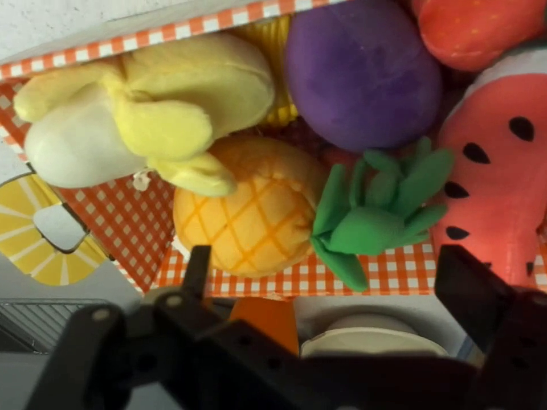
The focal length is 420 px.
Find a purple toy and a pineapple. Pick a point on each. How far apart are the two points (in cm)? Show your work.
Purple toy: pixel (359, 73), depth ≈ 18.7 cm
Pineapple: pixel (245, 213), depth ≈ 20.8 cm
Offset across the image ≈ 8.1 cm
Depth offset = 20.8 - 18.7 = 2.1 cm
Distance = sqrt(offset across the image^2 + depth offset^2) = sqrt(8.1^2 + 2.1^2) = 8.4 cm
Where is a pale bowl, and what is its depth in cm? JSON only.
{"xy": [371, 336], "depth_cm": 41.2}
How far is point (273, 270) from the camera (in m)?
0.221
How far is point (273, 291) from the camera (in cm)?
27.2
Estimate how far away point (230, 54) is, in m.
0.190
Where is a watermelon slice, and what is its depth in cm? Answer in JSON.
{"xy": [502, 164], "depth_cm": 18.2}
